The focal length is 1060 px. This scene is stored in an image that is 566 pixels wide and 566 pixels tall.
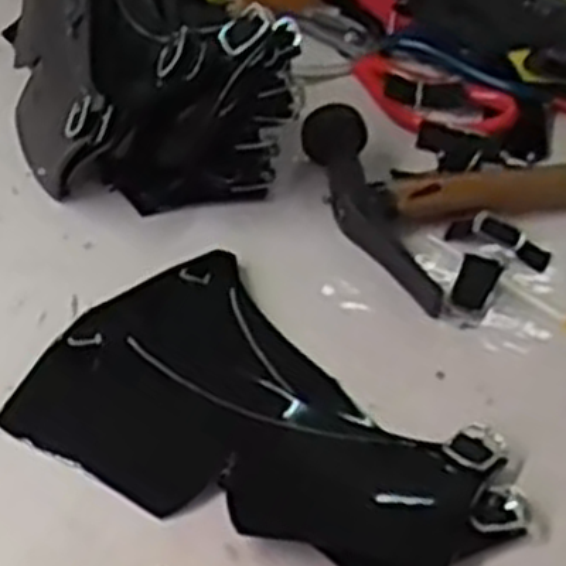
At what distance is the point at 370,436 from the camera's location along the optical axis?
1.463 feet

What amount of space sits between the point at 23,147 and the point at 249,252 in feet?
0.475

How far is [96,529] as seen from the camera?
1.342 ft

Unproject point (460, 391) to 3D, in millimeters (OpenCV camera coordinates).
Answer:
(75, 46, 475)

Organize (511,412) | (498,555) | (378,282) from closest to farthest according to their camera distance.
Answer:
(498,555)
(511,412)
(378,282)

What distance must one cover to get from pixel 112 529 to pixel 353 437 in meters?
0.104

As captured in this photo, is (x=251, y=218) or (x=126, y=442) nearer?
(x=126, y=442)

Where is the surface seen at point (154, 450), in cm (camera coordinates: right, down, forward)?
(-5.2, 6.8, 43.3)

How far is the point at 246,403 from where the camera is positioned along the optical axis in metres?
0.451

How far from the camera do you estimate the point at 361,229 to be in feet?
1.713

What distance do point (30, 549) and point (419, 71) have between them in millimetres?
377

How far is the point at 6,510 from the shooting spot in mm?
411

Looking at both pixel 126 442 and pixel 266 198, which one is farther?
pixel 266 198

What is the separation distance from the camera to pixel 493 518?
42.0 centimetres

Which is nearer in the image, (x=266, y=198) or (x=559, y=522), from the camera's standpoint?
(x=559, y=522)

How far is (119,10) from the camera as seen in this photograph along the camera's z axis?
0.552m

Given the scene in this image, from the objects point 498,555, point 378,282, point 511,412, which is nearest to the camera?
point 498,555

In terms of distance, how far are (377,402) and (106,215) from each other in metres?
0.174

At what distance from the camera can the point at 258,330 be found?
0.484 m

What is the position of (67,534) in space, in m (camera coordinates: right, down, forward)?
(-0.082, 0.096, 0.406)

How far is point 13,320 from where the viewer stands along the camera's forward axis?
1.607ft

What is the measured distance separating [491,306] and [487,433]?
78mm

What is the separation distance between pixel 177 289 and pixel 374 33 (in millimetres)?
262
